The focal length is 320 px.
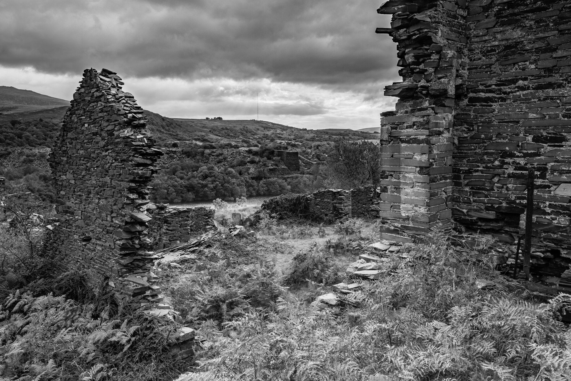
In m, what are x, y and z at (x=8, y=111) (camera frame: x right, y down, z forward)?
(-30.99, -8.78, 36.06)

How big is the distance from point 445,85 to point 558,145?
1.72 meters

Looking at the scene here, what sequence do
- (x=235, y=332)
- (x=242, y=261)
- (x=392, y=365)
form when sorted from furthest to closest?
(x=242, y=261) → (x=235, y=332) → (x=392, y=365)

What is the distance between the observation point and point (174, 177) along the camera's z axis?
28.5 meters

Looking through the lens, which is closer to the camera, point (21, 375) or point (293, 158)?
point (21, 375)

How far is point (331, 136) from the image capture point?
71688 millimetres

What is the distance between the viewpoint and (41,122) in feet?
93.5

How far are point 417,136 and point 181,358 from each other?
5024 millimetres

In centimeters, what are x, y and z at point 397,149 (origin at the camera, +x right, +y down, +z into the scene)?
(171, -62, 492)

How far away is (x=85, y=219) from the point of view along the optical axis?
6801 millimetres

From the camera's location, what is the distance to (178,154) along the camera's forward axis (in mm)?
35750

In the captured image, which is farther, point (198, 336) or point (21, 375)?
point (198, 336)

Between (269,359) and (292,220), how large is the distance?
1485 centimetres

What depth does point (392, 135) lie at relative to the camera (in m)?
5.00

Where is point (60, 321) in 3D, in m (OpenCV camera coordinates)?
(-3.58, 2.08, 5.12)

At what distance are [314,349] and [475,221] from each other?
12.3ft

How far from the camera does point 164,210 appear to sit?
1412 cm

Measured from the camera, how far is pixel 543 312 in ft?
9.33

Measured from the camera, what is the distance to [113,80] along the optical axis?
6.35 metres

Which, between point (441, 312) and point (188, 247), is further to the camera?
point (188, 247)

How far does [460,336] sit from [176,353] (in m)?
4.30

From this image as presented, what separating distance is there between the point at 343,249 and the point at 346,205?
7.79 metres

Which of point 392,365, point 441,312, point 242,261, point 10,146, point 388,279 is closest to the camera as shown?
point 392,365
